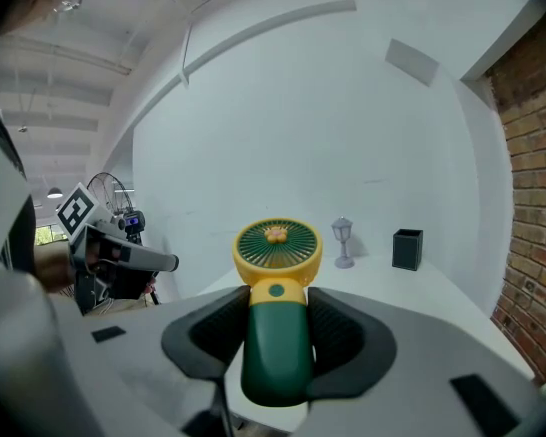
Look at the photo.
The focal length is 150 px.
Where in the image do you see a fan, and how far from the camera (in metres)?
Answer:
277,295, 0.093 meters
